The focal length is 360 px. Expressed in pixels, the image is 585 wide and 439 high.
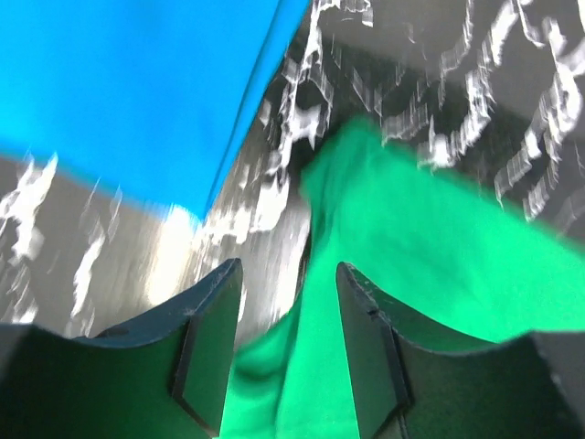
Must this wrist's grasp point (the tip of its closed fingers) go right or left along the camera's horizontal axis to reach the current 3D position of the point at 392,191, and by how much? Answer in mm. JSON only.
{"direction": "right", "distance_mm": 60}

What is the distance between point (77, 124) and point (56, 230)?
0.072 metres

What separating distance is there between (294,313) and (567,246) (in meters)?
0.183

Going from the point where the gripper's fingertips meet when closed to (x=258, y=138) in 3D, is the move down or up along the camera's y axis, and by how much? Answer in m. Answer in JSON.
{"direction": "up", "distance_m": 0.067}

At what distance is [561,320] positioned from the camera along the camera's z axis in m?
0.245

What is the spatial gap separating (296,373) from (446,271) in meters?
0.124

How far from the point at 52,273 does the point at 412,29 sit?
0.255 meters

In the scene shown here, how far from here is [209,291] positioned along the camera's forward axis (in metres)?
0.105

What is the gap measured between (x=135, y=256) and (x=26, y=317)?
0.089 meters

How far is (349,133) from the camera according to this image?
20.0 cm

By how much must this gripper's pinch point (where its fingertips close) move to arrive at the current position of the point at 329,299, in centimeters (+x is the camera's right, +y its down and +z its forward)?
(2.5, 3.1, 8.5)

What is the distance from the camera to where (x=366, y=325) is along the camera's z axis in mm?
92

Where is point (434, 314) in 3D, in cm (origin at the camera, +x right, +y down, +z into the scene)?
(9.3, 6.0, 23.4)

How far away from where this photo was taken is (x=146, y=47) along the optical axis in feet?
0.555

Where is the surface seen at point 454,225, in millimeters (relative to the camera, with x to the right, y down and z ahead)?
(99, 2, 218)

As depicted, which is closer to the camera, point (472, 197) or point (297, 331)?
point (472, 197)

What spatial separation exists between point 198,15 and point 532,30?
173mm

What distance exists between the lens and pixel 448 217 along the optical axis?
0.217 metres

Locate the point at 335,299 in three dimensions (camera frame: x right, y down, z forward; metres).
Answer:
(0.028, 0.050, 0.235)

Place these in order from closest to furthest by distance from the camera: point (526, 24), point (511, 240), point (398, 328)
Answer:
point (398, 328) → point (526, 24) → point (511, 240)

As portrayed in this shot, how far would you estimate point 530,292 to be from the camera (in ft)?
0.772

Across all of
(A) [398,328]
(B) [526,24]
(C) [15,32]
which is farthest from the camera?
(B) [526,24]

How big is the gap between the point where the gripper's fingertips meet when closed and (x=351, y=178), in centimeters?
8.0

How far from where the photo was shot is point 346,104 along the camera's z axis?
196mm

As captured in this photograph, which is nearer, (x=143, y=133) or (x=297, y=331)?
(x=143, y=133)

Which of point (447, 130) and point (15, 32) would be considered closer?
point (15, 32)

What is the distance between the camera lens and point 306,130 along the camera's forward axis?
0.200 m
